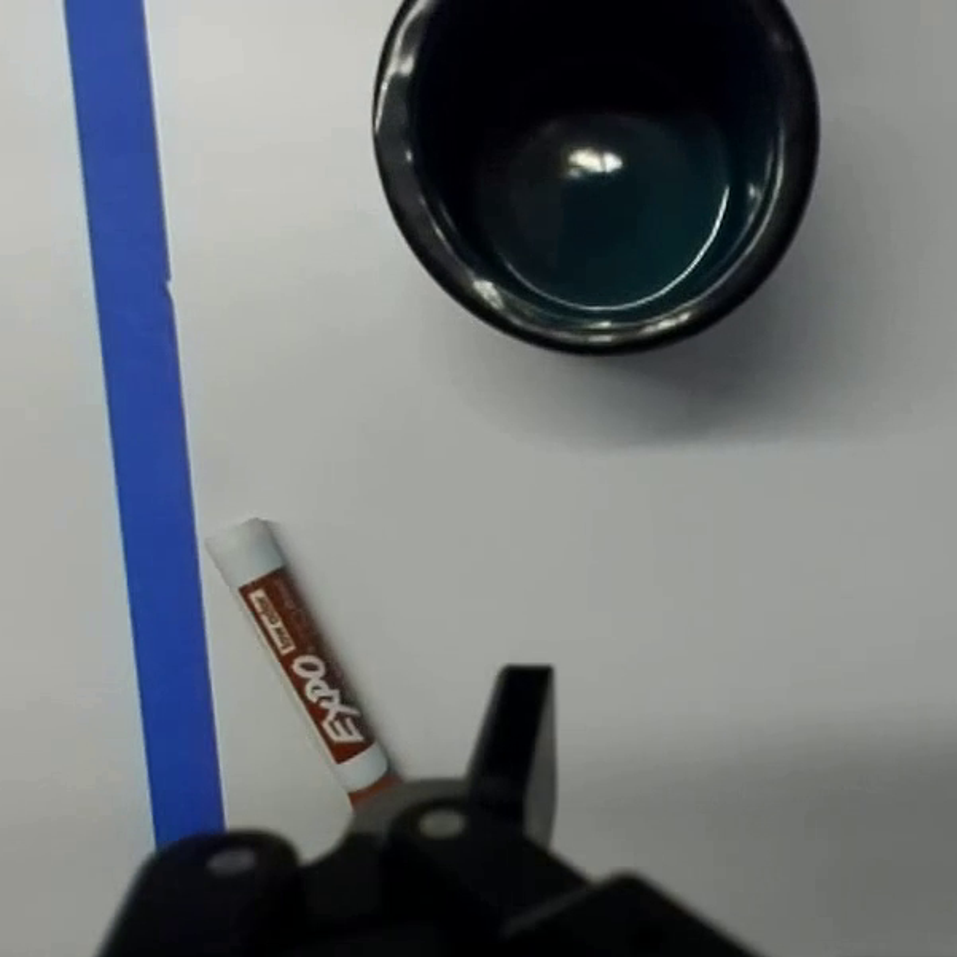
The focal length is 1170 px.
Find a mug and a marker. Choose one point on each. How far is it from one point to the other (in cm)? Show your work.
Mug: at (607, 206), depth ≈ 34.9 cm
Marker: at (303, 652), depth ≈ 37.0 cm
Offset across the image ≈ 16.6 cm
Depth offset = 37.0 - 34.9 = 2.1 cm
Straight-line distance = √(offset across the image² + depth offset²) = √(16.6² + 2.1²) = 16.7 cm
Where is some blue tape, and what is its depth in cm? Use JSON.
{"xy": [134, 397], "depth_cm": 36.7}
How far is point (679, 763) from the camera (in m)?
0.393
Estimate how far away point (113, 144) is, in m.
0.354
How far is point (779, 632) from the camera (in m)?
0.386
